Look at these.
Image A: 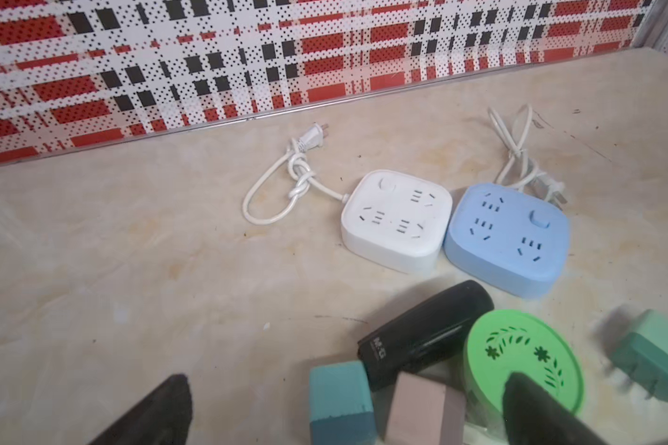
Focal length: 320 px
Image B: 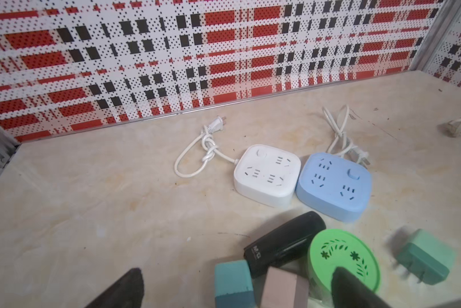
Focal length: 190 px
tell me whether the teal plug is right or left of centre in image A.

Right.

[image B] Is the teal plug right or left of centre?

Right.

